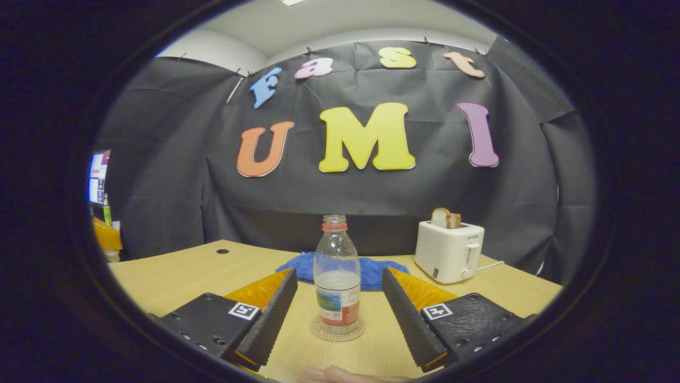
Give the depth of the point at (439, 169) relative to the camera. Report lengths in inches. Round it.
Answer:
21 inches
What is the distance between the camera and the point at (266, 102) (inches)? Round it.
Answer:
32 inches
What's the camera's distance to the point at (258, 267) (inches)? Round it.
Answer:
18 inches
